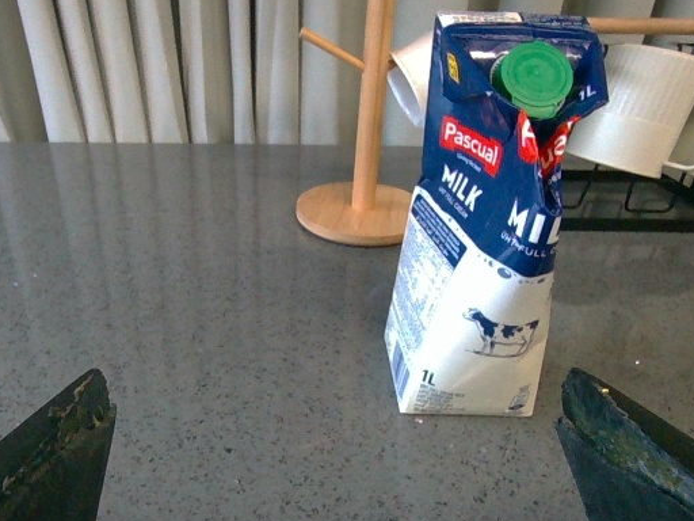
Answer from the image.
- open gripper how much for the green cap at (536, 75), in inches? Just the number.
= 1.2
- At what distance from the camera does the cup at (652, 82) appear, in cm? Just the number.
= 43.3
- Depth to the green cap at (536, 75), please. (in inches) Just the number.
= 8.8
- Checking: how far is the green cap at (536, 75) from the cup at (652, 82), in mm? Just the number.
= 295
